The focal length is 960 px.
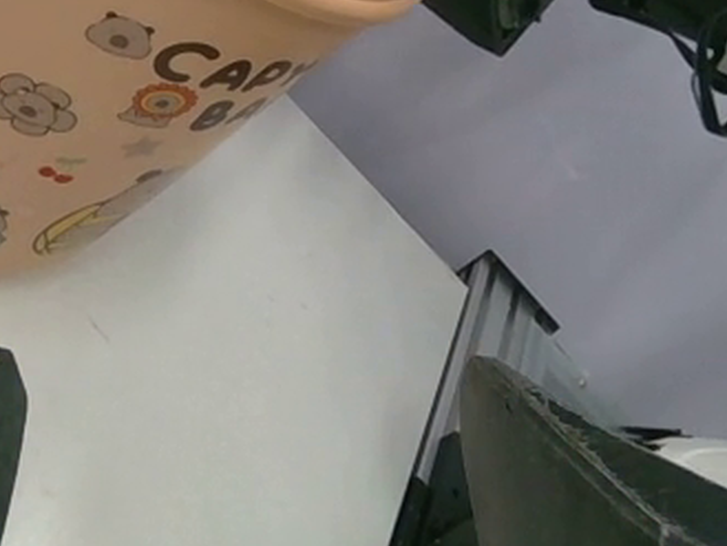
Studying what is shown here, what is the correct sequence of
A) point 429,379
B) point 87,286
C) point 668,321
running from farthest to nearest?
1. point 668,321
2. point 429,379
3. point 87,286

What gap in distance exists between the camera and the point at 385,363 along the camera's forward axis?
2.132 feet

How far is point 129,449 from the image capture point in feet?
1.509

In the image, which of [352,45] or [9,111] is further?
[352,45]

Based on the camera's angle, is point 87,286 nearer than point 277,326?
Yes

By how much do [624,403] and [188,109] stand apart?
2.150ft

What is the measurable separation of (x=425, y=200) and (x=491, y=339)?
13.1 centimetres

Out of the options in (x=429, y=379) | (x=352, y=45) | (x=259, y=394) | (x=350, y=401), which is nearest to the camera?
(x=259, y=394)

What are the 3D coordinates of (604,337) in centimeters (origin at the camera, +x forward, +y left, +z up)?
(85.7, -20.6, -5.5)

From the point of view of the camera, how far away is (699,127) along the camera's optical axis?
2.445ft

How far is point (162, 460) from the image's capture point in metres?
0.473

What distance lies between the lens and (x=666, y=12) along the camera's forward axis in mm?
491

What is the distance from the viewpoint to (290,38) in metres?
0.313

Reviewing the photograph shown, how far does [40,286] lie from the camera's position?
0.466m

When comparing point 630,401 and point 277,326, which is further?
point 630,401

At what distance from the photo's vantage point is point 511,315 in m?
0.808

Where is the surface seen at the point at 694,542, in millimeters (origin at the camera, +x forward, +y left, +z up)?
(79, -26, -21)

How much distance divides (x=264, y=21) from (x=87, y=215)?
134mm

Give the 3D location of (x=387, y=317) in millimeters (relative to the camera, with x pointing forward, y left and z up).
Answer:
(680, -15, -31)

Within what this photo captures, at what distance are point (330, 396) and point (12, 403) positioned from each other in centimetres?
45.6

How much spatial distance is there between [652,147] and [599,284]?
129 mm

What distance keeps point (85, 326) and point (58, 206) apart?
0.377 ft

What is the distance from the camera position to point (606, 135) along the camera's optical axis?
2.490 ft
